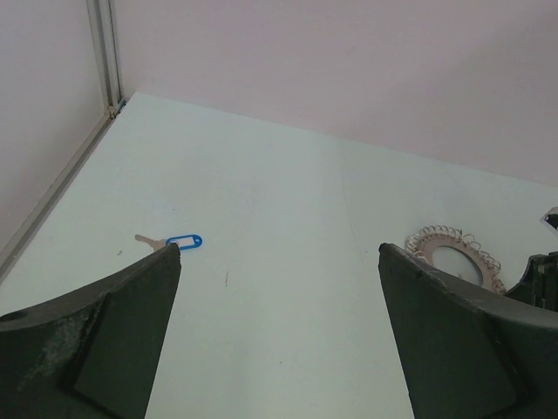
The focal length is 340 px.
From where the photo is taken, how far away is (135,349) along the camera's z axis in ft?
0.341

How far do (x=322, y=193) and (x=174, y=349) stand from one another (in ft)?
1.138

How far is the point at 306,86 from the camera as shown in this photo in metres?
0.644

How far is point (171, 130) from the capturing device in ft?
2.028

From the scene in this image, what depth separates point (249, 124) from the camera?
2.242 ft

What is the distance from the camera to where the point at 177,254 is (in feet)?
0.483

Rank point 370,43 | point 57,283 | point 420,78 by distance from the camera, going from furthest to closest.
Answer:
point 420,78
point 370,43
point 57,283

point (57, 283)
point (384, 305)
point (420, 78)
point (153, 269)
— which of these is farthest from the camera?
point (420, 78)

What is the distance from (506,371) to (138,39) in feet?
2.281

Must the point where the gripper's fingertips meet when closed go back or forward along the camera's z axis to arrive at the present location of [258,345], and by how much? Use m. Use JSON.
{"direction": "forward", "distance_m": 0.247}

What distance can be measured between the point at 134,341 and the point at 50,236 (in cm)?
40.8

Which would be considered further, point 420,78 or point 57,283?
point 420,78

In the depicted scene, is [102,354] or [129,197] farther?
[129,197]

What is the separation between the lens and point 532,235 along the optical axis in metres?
0.650

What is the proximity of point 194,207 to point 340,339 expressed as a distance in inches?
10.91

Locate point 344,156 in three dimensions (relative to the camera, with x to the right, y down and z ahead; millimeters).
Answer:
(125, -111, 681)

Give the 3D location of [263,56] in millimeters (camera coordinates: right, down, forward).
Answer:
(-33, -278, 606)

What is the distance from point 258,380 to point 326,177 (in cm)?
37.4

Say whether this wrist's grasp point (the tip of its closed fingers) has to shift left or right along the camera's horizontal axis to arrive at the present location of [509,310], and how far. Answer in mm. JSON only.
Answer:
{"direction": "right", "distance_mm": 54}

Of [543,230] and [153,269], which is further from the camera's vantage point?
[543,230]

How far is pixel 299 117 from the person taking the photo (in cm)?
69.1

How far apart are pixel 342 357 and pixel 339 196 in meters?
0.282

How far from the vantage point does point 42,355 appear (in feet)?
0.210

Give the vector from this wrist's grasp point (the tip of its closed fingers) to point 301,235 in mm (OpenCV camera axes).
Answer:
(31, 17, 375)

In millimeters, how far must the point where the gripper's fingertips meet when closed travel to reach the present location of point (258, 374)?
277

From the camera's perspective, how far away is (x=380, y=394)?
0.388m

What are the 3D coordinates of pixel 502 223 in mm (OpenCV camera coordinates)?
(428, 21, 655)
